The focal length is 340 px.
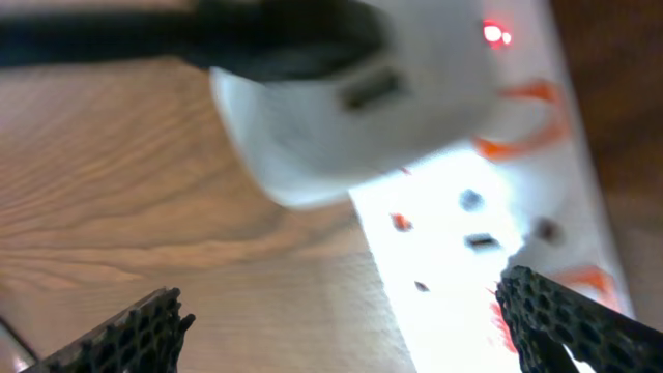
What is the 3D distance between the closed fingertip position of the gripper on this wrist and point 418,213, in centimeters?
3.9

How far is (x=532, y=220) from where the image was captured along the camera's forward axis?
9.2 cm

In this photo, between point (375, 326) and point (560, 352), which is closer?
point (560, 352)

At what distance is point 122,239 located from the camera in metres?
0.236

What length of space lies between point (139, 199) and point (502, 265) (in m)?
0.207

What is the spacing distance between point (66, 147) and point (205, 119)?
139 millimetres

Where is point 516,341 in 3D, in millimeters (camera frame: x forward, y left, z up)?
(79, -45, -37)

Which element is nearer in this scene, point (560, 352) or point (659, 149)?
point (560, 352)

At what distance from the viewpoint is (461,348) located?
0.364ft

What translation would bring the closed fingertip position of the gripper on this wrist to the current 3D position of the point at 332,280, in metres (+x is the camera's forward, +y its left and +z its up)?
(0.067, -0.002, -0.011)

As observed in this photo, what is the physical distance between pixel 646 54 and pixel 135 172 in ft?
0.780

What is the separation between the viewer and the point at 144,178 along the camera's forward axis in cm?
20.4

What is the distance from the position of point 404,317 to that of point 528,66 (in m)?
0.087

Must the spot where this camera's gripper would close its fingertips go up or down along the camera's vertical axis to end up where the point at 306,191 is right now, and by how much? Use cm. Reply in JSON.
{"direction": "up", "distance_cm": 3.3}

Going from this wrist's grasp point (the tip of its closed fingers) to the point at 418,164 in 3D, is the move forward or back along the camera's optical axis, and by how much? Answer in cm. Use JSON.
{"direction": "back", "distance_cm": 2.4}

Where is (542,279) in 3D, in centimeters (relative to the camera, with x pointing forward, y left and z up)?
(8.1, -5.2, -2.3)

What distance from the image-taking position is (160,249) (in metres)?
0.218

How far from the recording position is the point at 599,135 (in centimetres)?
9.9

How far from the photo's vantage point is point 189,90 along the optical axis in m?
0.168

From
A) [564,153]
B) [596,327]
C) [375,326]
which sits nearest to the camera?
[596,327]

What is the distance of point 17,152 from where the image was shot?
270mm

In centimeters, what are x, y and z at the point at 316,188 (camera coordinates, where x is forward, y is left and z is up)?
(7.9, 0.3, -0.1)

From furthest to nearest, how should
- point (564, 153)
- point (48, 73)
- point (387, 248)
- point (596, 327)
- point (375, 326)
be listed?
point (48, 73)
point (375, 326)
point (387, 248)
point (564, 153)
point (596, 327)

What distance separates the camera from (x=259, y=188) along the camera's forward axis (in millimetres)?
165

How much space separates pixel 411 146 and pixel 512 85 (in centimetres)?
4.0

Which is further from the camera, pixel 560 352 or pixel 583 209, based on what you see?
pixel 583 209

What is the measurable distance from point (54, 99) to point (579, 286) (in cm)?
30.0
